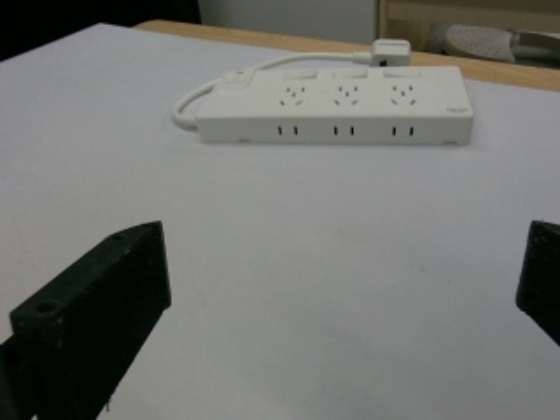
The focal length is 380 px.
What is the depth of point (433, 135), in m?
0.280
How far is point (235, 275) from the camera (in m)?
0.212
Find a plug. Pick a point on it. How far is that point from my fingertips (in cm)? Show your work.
Where the fingertips would meet: at (337, 231), depth ~ 11.2 cm
Plug: at (391, 49), depth ~ 34.5 cm
Ahead = object depth - fingertip depth = 34.5 - 11.2 = 23.3 cm
Right of the fingertips ~ 6.7 cm
Down from the fingertips ~ -15.2 cm
Distance = sqrt(ahead**2 + right**2 + down**2) = sqrt(23.3**2 + 6.7**2 + (-15.2)**2) = 28.6 cm
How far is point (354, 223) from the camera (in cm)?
23.3
